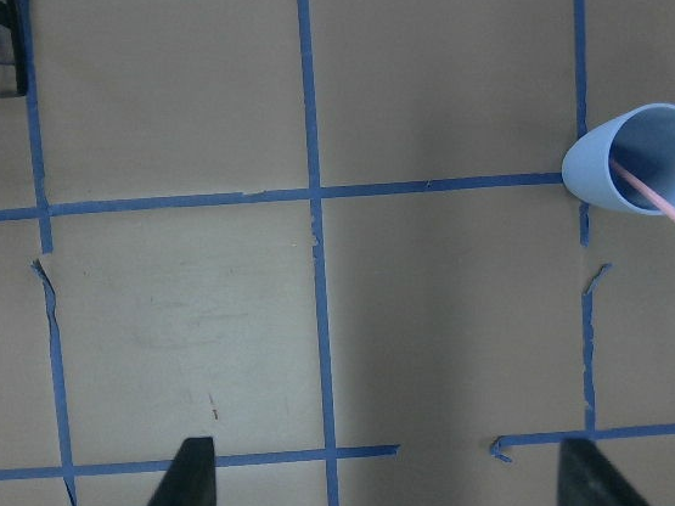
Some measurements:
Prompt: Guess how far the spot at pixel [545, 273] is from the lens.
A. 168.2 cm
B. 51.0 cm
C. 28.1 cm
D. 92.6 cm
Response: B.

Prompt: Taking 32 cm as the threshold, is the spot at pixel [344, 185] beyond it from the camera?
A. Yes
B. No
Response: A.

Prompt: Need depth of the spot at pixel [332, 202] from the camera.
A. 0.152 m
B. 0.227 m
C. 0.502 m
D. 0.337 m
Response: C.

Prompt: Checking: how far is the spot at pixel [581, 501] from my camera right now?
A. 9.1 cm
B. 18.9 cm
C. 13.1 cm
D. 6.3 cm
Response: C.

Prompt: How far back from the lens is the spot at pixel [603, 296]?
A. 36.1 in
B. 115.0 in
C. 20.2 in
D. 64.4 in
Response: C.

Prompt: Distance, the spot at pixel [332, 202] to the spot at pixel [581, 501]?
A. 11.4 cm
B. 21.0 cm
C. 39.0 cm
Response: C.

